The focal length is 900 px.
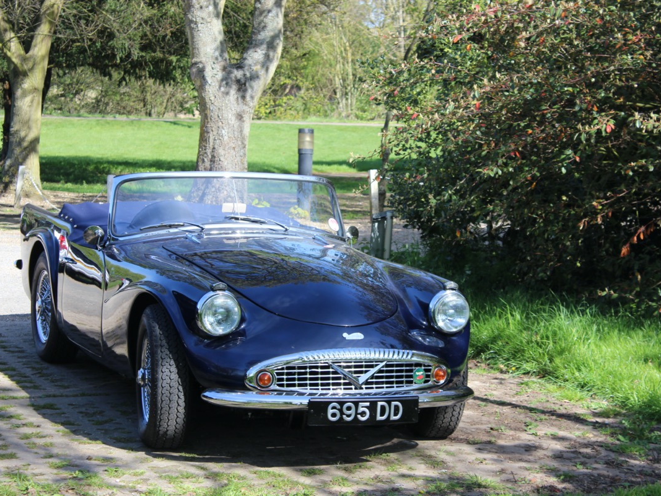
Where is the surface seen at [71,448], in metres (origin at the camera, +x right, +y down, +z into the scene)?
(-1.27, 0.98, 4.41)

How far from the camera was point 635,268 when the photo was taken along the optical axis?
7.10 m

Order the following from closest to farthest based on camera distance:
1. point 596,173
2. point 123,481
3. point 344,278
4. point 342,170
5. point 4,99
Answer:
point 123,481 < point 344,278 < point 596,173 < point 4,99 < point 342,170

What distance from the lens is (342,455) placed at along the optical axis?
14.7 feet

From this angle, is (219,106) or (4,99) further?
(4,99)

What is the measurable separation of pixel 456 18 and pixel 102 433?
14.7ft

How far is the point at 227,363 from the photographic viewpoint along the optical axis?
4052 mm

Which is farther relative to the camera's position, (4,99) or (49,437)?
(4,99)

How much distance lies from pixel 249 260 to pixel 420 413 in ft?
4.00

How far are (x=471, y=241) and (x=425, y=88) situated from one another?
203 centimetres

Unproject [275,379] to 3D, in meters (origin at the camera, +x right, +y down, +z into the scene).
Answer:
(-0.25, 0.60, 4.05)

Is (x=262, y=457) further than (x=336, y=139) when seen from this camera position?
No

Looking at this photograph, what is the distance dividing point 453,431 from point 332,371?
3.35ft

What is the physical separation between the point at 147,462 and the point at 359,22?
23.5m

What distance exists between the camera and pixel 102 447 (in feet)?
14.6

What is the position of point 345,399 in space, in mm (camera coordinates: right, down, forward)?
(67, 681, 4027)

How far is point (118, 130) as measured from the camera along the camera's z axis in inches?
2041

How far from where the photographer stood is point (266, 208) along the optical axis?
19.1 ft

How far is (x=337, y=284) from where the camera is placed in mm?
4543

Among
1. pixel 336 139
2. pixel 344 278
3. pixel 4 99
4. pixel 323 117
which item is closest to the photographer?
pixel 344 278

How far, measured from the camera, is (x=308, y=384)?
4079 millimetres

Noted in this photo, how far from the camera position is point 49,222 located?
646cm

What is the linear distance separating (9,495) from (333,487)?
1.36 meters
